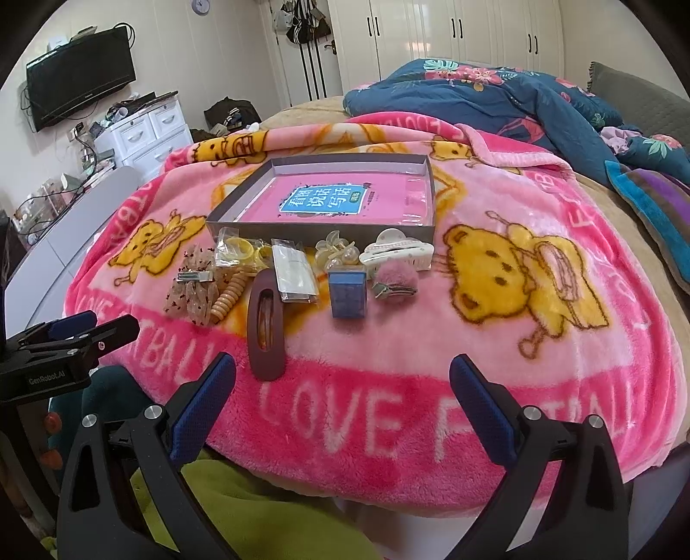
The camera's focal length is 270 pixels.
Query: How far off is the spot at pixel x=222, y=158 from whoever took this picture? I need it in m.
Result: 0.561
Query: How far off is the spot at pixel x=196, y=260 from whoever took this picture? I need it in m.
Result: 0.263
Query: How far off is the spot at pixel x=424, y=262 from whoever took this picture? I need it in m.
Result: 0.259
Query: How far off is the spot at pixel x=440, y=236 from whoever took this picture? I need it in m.
Result: 0.312
Query: How far off is the spot at pixel x=275, y=454 from whoever took this picture? I need it in m.
Result: 0.175
